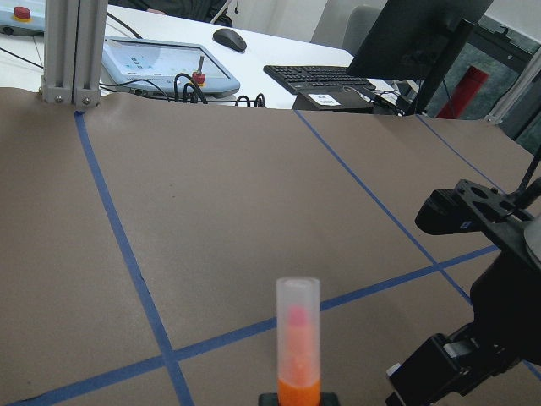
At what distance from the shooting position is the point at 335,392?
34.9 centimetres

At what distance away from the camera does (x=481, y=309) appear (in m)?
0.280

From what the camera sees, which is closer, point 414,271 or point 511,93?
point 414,271

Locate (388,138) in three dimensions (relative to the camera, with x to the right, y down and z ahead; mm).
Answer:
(249, -140, 830)

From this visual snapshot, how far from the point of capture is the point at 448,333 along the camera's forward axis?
45.5 cm

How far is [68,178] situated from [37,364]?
208mm

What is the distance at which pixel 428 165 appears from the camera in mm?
801

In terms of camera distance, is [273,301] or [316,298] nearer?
[316,298]

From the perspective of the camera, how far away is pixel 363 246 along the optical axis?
0.522 m

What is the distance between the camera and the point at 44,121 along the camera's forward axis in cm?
47.7

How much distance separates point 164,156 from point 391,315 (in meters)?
0.342

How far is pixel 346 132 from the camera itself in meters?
0.775

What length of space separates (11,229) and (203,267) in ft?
0.581

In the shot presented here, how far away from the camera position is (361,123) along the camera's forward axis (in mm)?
839

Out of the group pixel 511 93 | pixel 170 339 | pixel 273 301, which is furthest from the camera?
pixel 511 93

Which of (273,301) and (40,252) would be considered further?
(273,301)

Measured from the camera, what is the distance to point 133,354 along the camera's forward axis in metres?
0.310

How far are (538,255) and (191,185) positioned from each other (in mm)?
365

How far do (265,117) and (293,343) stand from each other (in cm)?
59.9

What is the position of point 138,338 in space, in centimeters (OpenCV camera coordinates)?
(-10.8, 11.0, 32.1)

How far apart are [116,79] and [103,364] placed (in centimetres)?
62.8

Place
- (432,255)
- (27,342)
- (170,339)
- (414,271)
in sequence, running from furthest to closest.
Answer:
(432,255)
(414,271)
(170,339)
(27,342)

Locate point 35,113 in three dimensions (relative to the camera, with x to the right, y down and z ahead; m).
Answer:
(-0.289, -0.112, 0.482)
